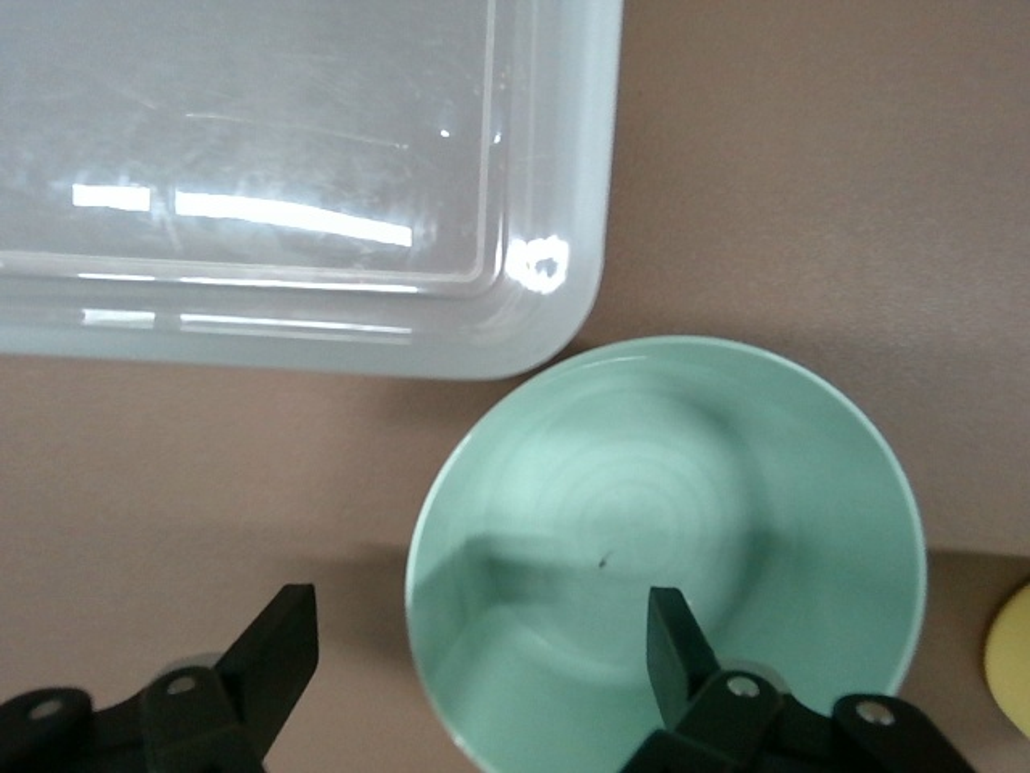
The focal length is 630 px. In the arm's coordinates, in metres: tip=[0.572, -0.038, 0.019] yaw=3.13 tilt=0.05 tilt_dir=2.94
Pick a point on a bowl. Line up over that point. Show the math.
Bowl: pixel (675, 483)
Where the gripper would land: (481, 609)
Gap right in the image ≈ 0.058 m
Gap up in the image ≈ 0.032 m
Image right, in the arm's axes = (cos(yaw), sin(yaw)) = (cos(3.13), sin(3.13)) = (-1.000, 0.012)
Image up, in the arm's axes = (-sin(yaw), cos(yaw)) = (-0.012, -1.000)
Move = gap right · image right + gap up · image up = 0.058 · (-1.000, 0.012) + 0.032 · (-0.012, -1.000) = (-0.058, -0.031) m
New position = tip + move = (0.572, -0.038) + (-0.058, -0.031) = (0.514, -0.069) m
Length of the move = √((-0.058)² + (-0.031)²) = 0.066 m
Lined up already (within 0.02 m)? 0.066 ≥ 0.02, so no
